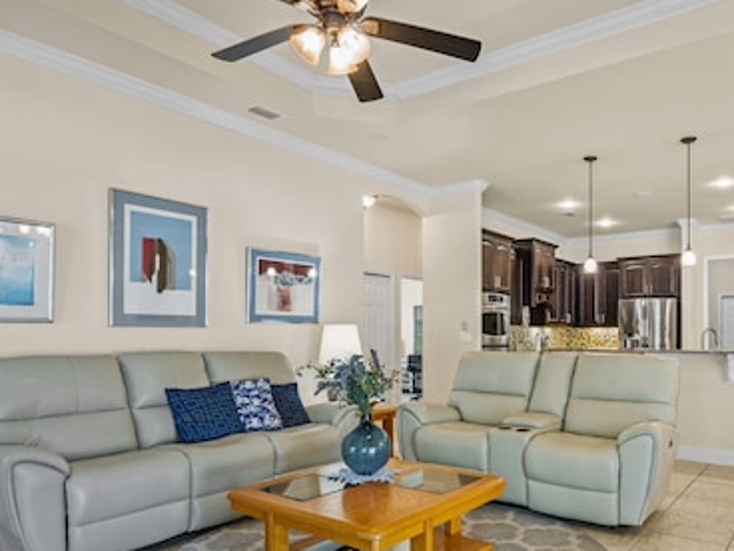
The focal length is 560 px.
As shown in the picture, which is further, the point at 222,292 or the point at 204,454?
the point at 222,292

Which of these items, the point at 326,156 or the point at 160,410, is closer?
the point at 160,410

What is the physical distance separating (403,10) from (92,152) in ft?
7.44

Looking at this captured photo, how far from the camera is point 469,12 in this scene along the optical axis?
3430 millimetres

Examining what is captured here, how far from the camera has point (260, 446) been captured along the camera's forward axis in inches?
142

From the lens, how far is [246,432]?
3.89 metres

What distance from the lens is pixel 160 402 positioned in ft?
12.6

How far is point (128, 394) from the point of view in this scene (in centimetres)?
380

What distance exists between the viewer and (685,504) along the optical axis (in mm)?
3381

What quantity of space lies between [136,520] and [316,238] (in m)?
3.04

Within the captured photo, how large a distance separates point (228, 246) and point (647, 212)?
18.7 ft

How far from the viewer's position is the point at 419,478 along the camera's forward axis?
2797mm

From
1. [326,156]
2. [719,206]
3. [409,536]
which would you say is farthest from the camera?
[719,206]

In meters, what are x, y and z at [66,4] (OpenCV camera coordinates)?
(-1.54, -1.42, 3.49)

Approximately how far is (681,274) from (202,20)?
722cm

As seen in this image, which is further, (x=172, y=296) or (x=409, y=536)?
(x=172, y=296)

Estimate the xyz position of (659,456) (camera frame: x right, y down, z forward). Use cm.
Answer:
(165, 102, 285)

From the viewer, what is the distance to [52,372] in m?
3.58

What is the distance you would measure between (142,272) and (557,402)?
10.3ft

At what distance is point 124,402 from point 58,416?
1.18ft

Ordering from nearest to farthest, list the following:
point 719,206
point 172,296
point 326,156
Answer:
point 172,296
point 326,156
point 719,206

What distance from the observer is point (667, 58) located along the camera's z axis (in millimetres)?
3273

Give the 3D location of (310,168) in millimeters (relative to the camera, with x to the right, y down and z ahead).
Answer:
(-471, -972, 5524)
